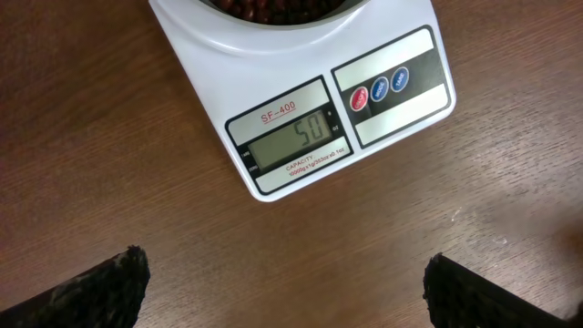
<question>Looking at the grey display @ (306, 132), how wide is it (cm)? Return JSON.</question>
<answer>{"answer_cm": 1.8}</answer>
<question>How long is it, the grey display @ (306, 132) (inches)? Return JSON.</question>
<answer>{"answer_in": 2.0}</answer>
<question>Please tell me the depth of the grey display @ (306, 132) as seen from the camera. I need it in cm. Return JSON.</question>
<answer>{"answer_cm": 18.9}</answer>
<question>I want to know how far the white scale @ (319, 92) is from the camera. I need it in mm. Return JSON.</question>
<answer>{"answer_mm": 183}</answer>
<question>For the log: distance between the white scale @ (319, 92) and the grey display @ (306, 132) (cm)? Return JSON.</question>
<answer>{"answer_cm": 2.6}</answer>
